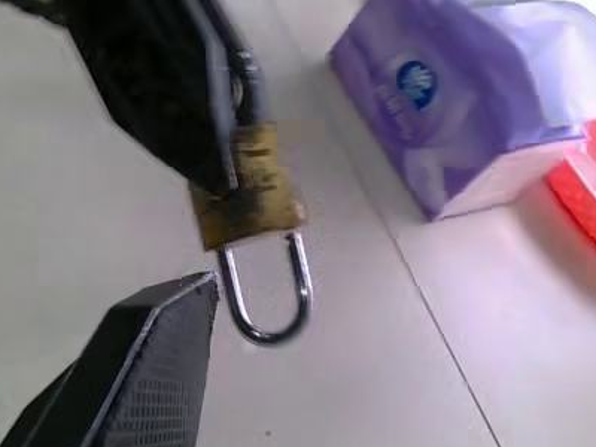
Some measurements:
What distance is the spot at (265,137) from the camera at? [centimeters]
about 13.4 cm

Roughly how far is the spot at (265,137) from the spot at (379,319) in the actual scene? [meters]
about 0.178 m

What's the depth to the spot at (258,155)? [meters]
about 0.131 m

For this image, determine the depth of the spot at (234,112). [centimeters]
about 13.0 cm

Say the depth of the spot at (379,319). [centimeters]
about 29.2 cm

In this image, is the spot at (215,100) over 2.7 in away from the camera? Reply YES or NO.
YES

